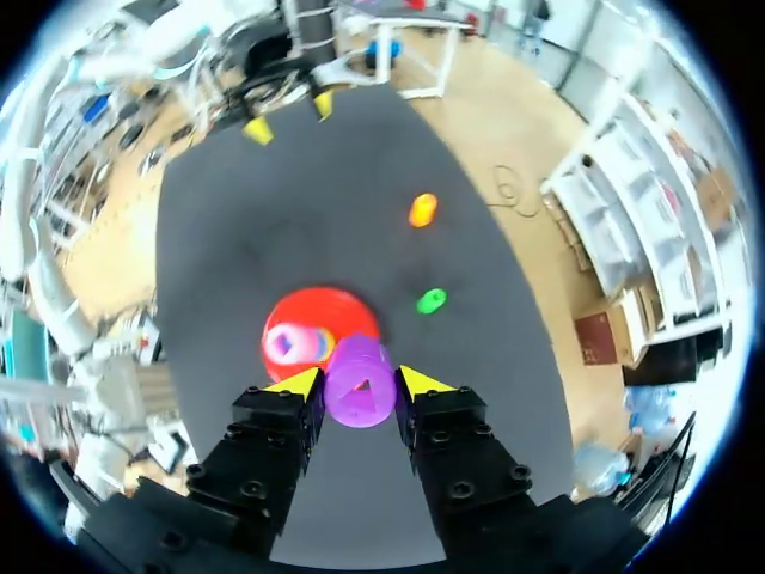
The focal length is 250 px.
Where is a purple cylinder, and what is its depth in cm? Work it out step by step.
Position in the image: (359, 373)
Edges: (325, 380), (395, 380)
Span in the image = 395 - 325 = 70 px
True span ≈ 3.1 cm
Distance from the camera = focal length * true span / span in the image = 250 * 3.1 / 70 = 11.1 cm
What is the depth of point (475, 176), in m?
1.338
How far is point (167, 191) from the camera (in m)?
0.454
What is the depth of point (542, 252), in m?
1.216
